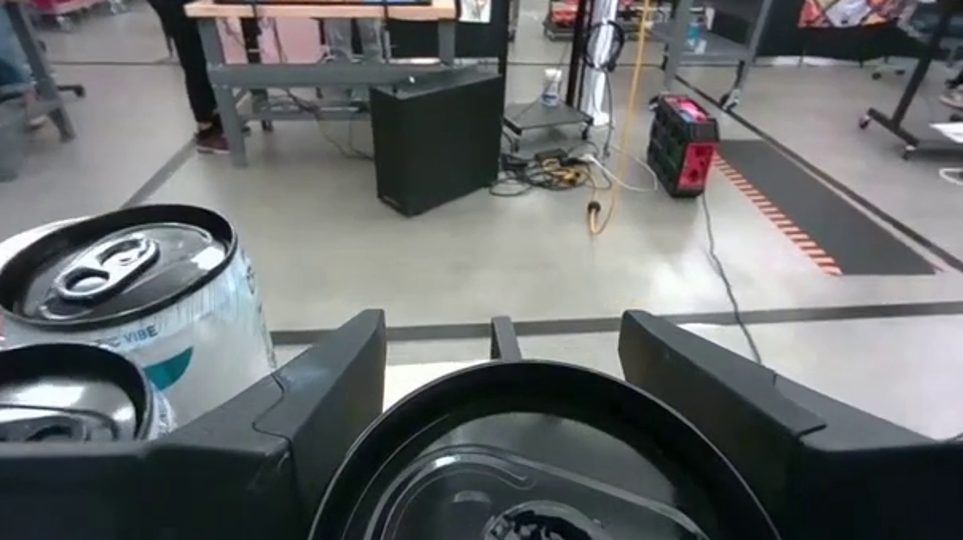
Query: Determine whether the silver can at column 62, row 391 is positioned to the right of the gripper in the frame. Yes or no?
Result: no
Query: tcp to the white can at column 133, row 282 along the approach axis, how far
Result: 18 mm
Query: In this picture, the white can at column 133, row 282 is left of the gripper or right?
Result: left
